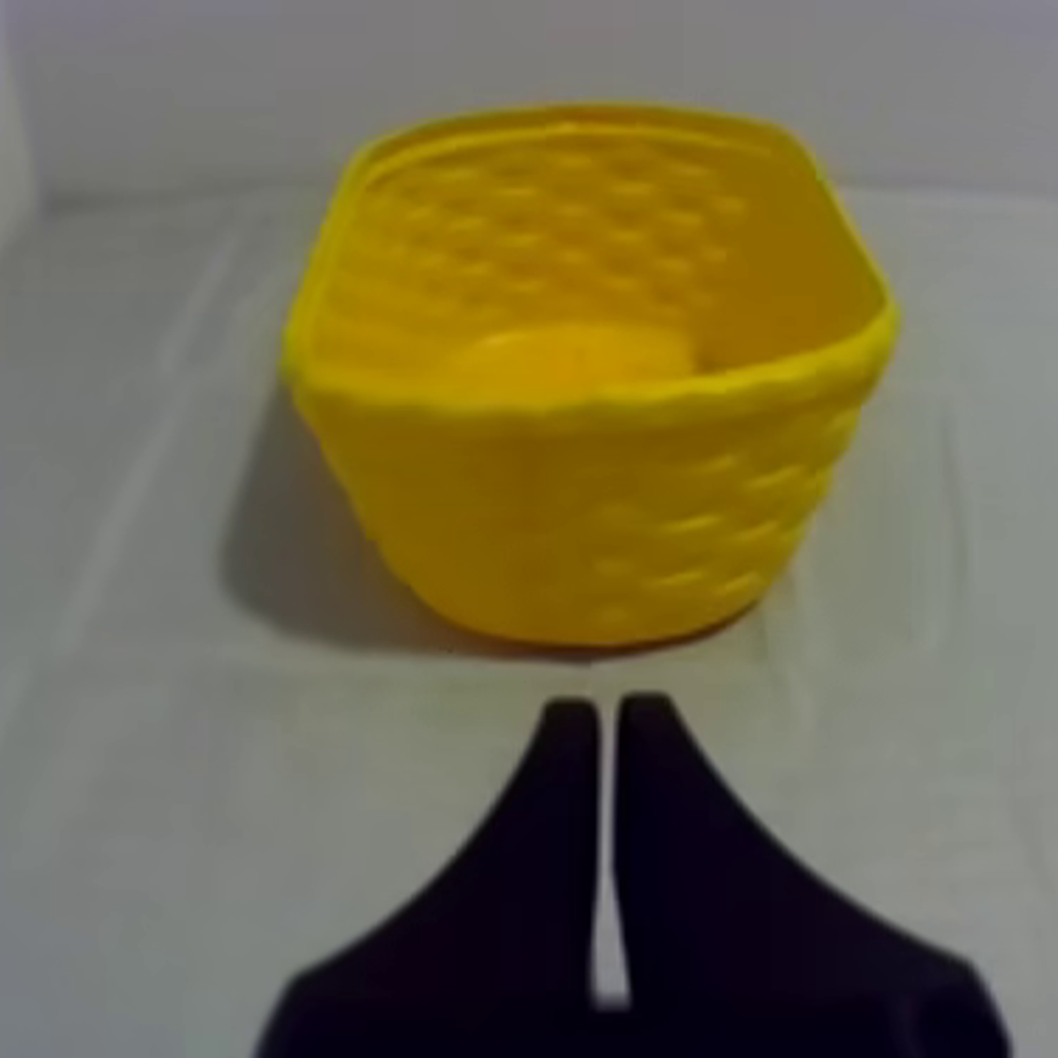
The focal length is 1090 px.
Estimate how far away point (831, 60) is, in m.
0.610
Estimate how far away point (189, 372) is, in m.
0.509
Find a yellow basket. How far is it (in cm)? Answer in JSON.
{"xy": [586, 229], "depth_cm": 48.5}
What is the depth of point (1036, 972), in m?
0.282
